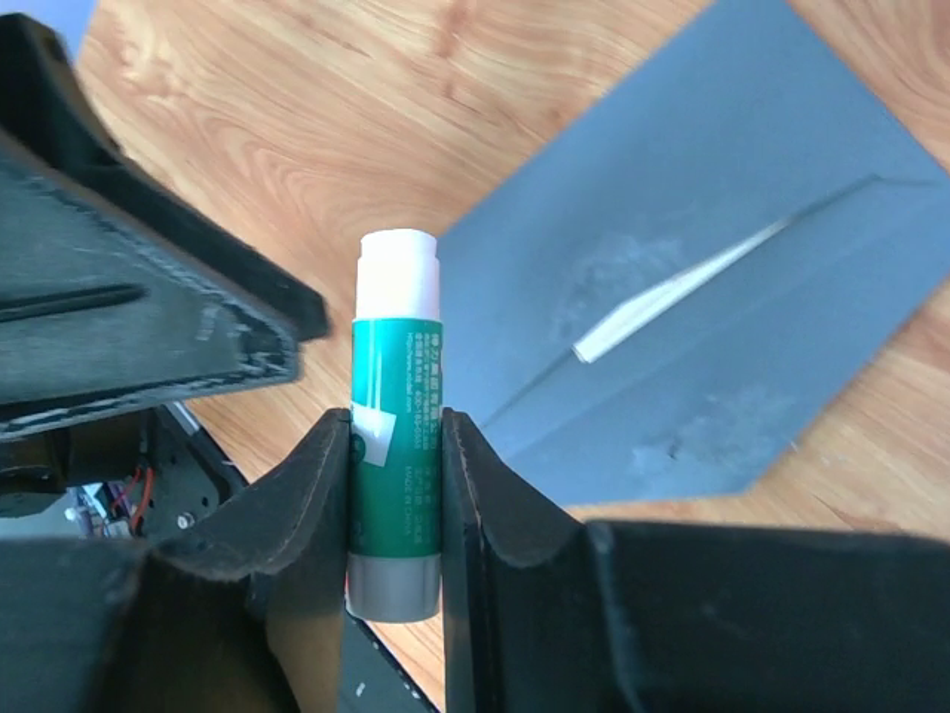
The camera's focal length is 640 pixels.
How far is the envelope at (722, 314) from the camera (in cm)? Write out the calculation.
Physical span ≈ 15.5 cm
Endpoints: (556, 139), (817, 414)
Span in pixels = sqrt((817 - 556)^2 + (414 - 139)^2) = 379 px
Distance from the camera = focal length * physical span / span in pixels = 640 * 15.5 / 379 = 26.2 cm
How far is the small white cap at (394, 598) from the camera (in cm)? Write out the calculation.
Physical span ≈ 1.2 cm
Endpoints: (394, 559), (394, 621)
Span in pixels = 621 - 559 = 62 px
Distance from the camera = focal length * physical span / span in pixels = 640 * 1.2 / 62 = 12.4 cm
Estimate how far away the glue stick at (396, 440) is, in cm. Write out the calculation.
Physical span ≈ 7.7 cm
Endpoints: (392, 621), (401, 229)
Span in pixels = sqrt((401 - 392)^2 + (621 - 229)^2) = 392 px
Distance from the camera = focal length * physical span / span in pixels = 640 * 7.7 / 392 = 12.6 cm
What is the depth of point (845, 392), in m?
0.23
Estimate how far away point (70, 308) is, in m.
0.13
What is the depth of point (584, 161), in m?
0.28
